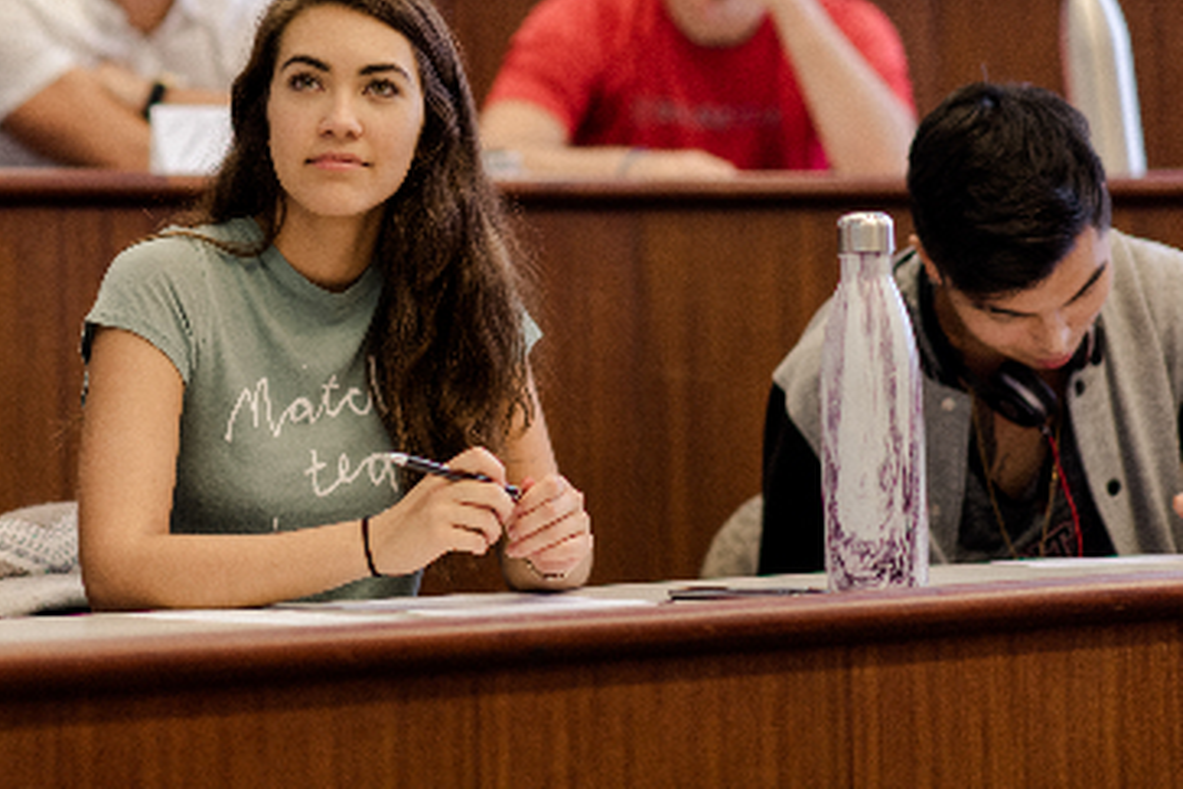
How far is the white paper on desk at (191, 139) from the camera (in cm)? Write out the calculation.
Endpoints: (150, 137), (232, 137)
True span ~ 8.2 cm
Apparent span = 232 - 150 = 82 px
Focal length ~ 5870 px
Depth = focal length * true span / apparent span = 5870 * 8.2 / 82 = 587.0 cm
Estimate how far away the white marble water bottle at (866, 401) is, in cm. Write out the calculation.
Endpoints: (863, 212), (876, 589)
True span ~ 31.4 cm
Apparent span = sqrt((876 - 863)**2 + (589 - 212)**2) = 377 px
Depth = focal length * true span / apparent span = 5870 * 31.4 / 377 = 488.9 cm
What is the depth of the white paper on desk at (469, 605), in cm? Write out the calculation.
Endpoints: (279, 610), (667, 601)
True span ~ 32.0 cm
Apparent span = sqrt((667 - 279)**2 + (610 - 601)**2) = 388 px
Depth = focal length * true span / apparent span = 5870 * 32.0 / 388 = 484.1 cm
